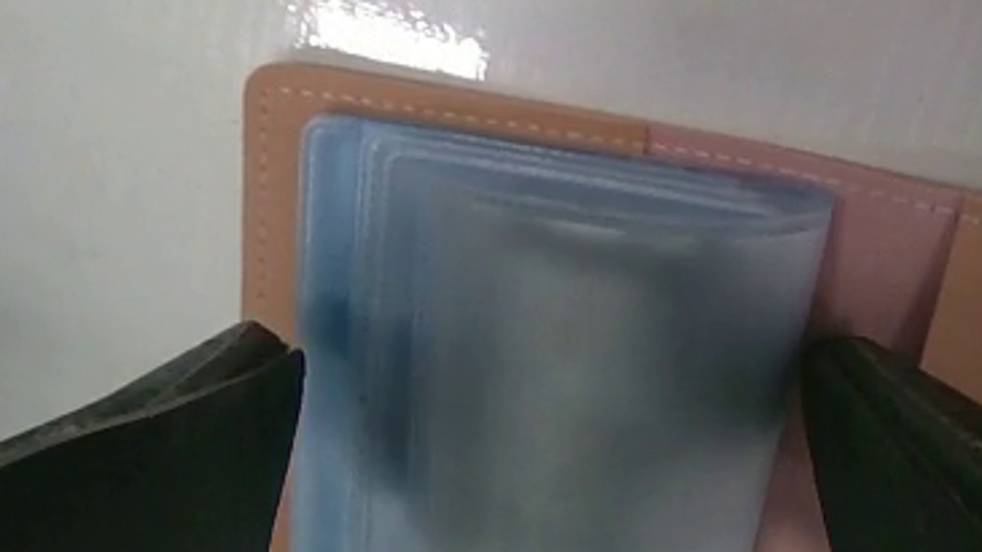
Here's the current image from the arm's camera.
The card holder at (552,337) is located 1.4 centimetres from the end effector's fingertips.
